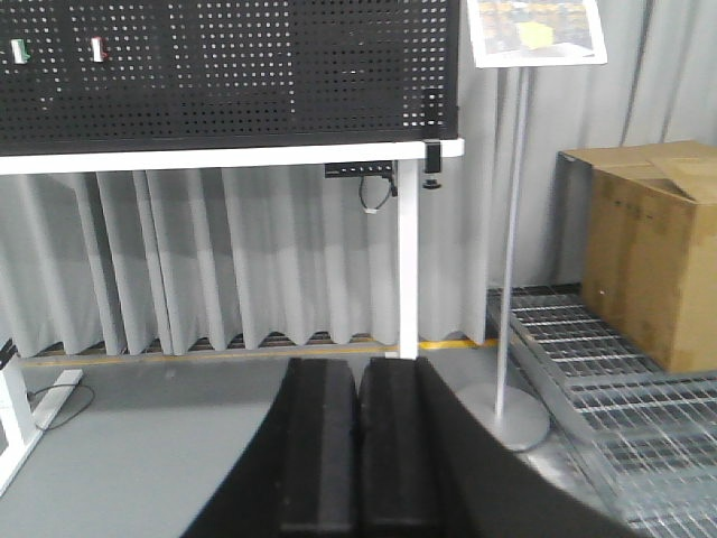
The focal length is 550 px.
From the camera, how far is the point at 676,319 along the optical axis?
135.7 centimetres

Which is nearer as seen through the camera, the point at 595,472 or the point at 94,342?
the point at 595,472

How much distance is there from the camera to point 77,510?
131.7 cm

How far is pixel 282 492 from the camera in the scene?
0.077m

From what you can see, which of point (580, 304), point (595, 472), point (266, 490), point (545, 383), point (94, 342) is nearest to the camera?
point (266, 490)

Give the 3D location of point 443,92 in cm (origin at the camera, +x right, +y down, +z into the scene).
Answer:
(15.5, -29.2, 100.6)

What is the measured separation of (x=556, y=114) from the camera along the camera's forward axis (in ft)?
6.015

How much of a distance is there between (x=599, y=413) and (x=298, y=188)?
1054 millimetres

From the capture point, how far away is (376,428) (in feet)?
0.303

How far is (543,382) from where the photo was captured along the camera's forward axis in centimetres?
158.9

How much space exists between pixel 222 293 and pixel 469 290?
83.9 cm

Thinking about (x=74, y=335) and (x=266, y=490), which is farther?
(x=74, y=335)

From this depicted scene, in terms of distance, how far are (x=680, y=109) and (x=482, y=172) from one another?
72.9 centimetres

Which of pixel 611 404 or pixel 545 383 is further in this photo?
pixel 545 383

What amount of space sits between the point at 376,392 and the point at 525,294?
2004mm

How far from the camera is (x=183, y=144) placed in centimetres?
100.7

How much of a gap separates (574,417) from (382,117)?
3.023ft

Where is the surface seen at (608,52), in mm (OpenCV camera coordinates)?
(800, -641, 1776)

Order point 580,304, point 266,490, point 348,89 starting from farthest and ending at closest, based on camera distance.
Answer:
point 580,304
point 348,89
point 266,490

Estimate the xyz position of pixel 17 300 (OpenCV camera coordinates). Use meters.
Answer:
(-1.119, 0.156, 1.846)

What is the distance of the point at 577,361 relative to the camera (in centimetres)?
149.7

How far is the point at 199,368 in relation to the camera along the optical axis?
1866mm

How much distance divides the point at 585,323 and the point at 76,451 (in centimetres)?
149.0
